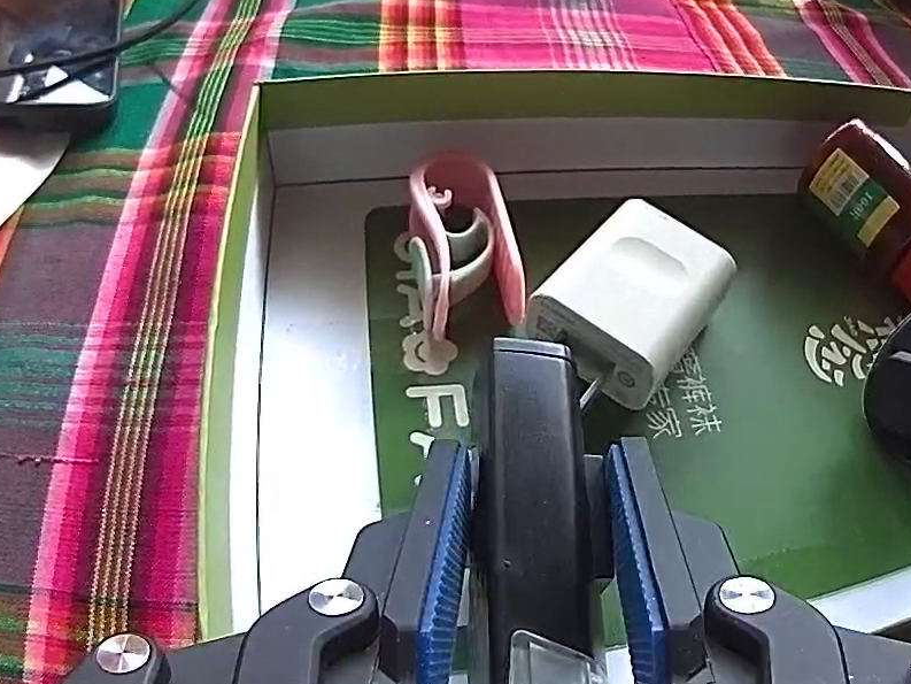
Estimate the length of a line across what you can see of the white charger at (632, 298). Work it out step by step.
Physical size ≈ 3.3 cm
Edges: (572, 253), (692, 343)
Size in pixels = √((692 − 572)² + (343 − 253)²) = 150 px
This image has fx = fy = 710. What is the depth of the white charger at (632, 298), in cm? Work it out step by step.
Depth = focal length × physical size / size in pixels = 710 × 3.3 / 150 = 15.6 cm
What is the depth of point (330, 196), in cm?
18.6
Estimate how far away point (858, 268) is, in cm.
19.5
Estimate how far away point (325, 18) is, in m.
0.245
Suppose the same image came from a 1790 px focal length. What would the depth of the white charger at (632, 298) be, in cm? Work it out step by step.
Depth = focal length × physical size / size in pixels = 1790 × 3.3 / 150 = 39.4 cm
